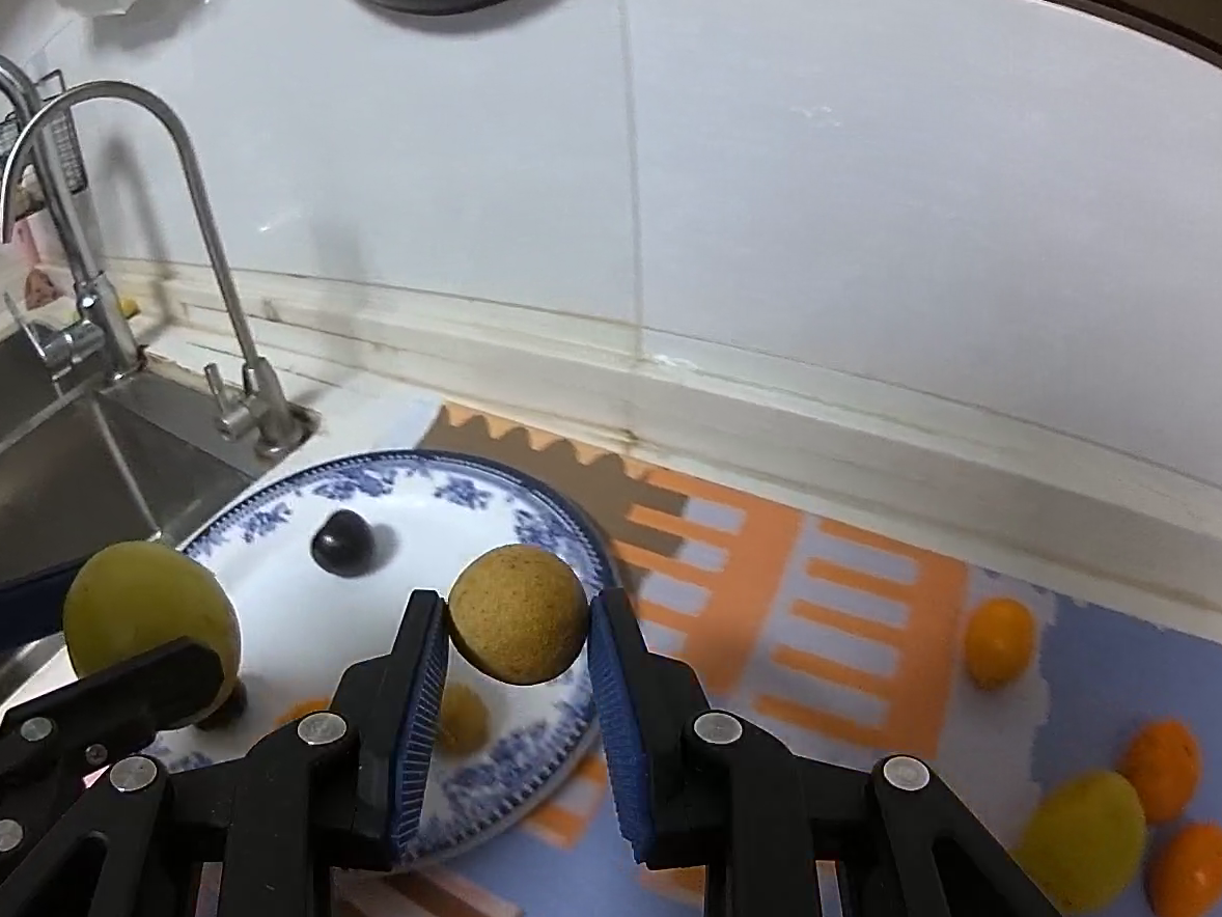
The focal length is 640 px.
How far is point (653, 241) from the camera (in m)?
0.295
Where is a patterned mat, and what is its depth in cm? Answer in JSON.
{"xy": [850, 605], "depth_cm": 24.0}
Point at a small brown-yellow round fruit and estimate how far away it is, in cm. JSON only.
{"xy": [516, 611], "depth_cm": 11.2}
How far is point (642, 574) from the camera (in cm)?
27.2
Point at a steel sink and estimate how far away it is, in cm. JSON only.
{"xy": [21, 470], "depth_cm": 44.0}
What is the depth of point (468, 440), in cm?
35.6
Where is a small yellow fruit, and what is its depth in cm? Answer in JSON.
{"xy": [462, 718], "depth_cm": 20.2}
